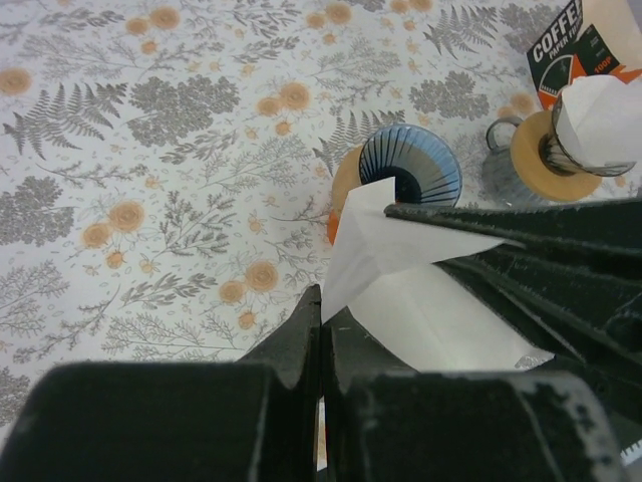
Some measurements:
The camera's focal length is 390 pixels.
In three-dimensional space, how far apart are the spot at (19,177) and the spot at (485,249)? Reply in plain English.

The vector from the spot at (19,177) to the spot at (485,249) has a length of 56 centimetres.

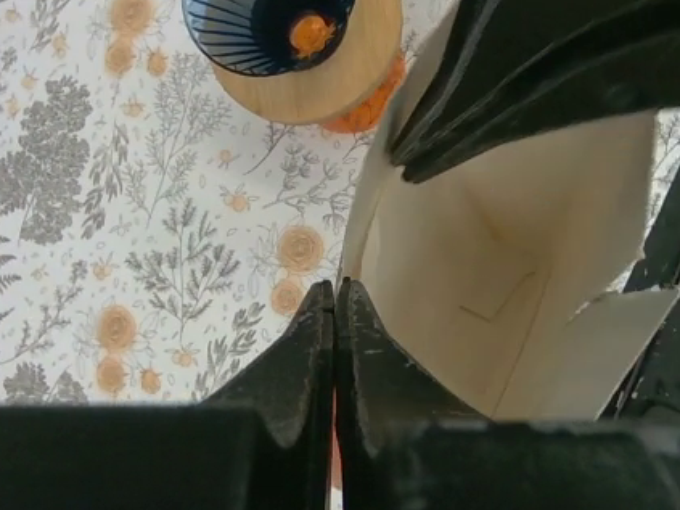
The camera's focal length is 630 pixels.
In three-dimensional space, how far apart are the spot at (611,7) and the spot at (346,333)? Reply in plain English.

The vector from the spot at (611,7) to the spot at (346,333) has a length of 7 centimetres.

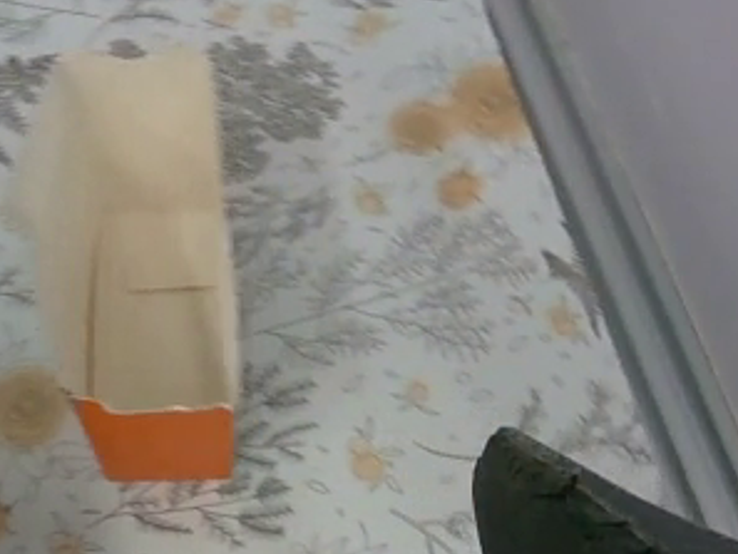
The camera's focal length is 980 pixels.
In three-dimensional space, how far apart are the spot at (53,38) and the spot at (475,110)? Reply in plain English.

The vector from the spot at (53,38) to the spot at (475,110) has a length of 22 centimetres.

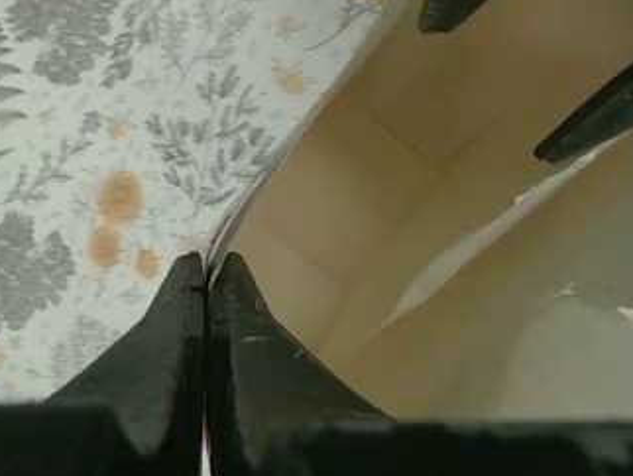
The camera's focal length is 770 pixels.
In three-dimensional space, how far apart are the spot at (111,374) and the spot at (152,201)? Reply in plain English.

The vector from the spot at (111,374) to the spot at (152,201) has a length of 49 centimetres.

